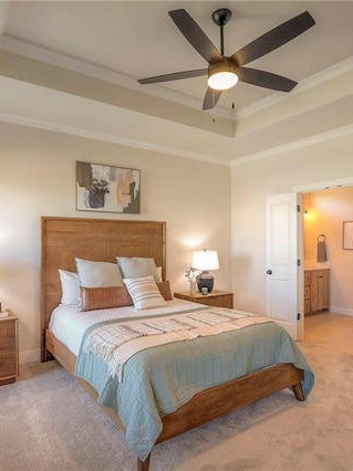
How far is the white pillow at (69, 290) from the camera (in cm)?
350.0
